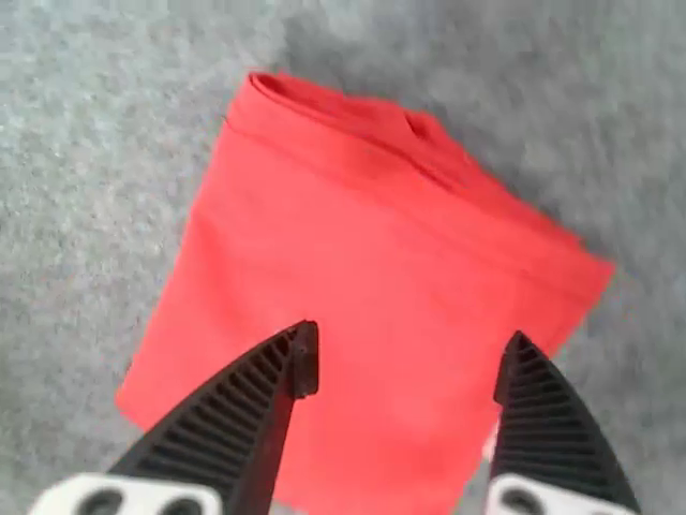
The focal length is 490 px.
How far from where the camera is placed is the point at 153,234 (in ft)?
0.72

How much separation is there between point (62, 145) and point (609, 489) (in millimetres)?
227

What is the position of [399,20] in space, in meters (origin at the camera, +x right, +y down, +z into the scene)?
(0.023, -0.086, 0.181)

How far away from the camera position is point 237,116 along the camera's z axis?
0.20m

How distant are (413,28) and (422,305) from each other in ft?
0.36

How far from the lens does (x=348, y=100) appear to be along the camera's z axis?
0.622ft

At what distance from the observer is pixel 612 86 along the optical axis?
0.18m

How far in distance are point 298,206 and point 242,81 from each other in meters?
0.05

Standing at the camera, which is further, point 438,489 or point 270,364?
point 438,489

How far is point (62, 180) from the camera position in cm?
21.6

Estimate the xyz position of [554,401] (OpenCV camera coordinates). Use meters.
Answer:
(0.043, 0.030, 0.098)

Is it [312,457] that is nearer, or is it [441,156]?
[441,156]

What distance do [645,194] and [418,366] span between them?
113mm

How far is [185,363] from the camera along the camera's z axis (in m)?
0.23

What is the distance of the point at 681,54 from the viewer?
0.17 m

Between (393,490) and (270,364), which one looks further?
(393,490)

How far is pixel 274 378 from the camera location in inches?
4.27

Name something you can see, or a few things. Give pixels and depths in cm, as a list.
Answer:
- red shirt [354,237]: 20.3 cm
